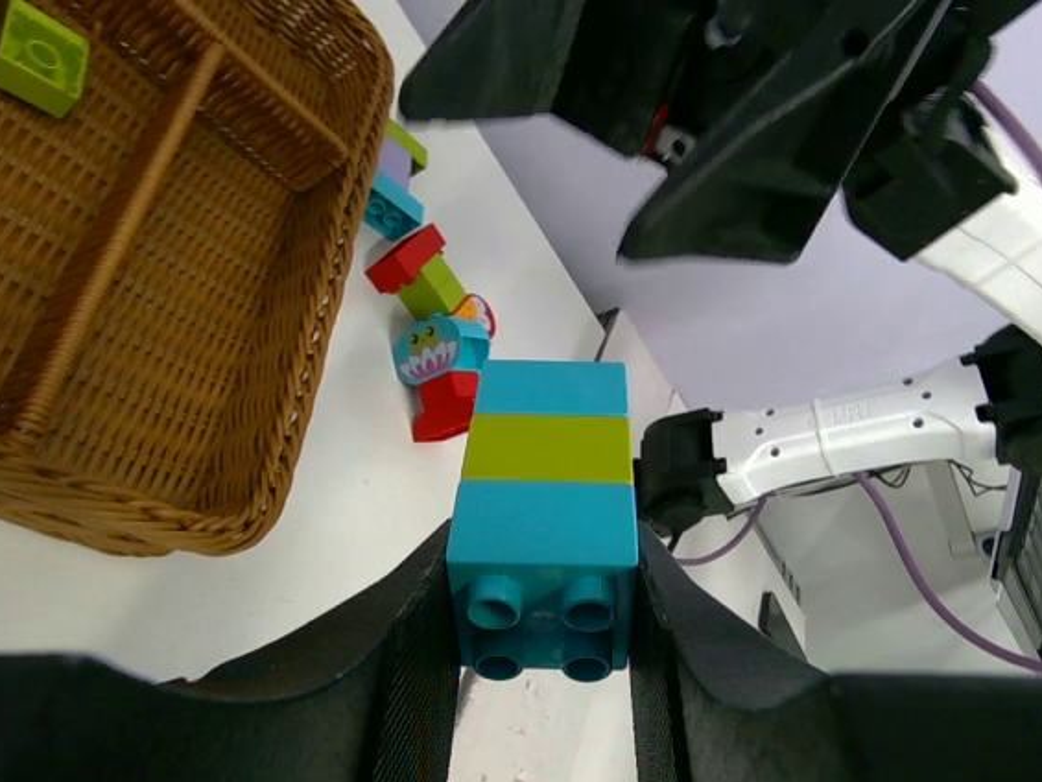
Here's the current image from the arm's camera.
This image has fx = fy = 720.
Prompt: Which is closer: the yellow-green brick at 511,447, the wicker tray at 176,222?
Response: Looks like the yellow-green brick.

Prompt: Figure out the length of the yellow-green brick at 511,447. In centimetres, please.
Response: close to 3.1 centimeters

